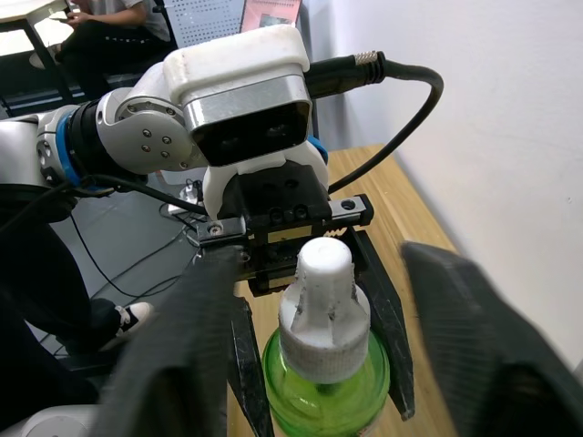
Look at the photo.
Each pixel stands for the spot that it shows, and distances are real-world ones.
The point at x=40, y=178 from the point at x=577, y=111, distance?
39 centimeters

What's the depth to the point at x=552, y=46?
27 centimeters

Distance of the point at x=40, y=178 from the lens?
25 centimeters

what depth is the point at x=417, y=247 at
9 centimeters

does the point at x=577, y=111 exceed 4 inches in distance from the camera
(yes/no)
yes

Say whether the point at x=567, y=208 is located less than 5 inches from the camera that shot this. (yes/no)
no

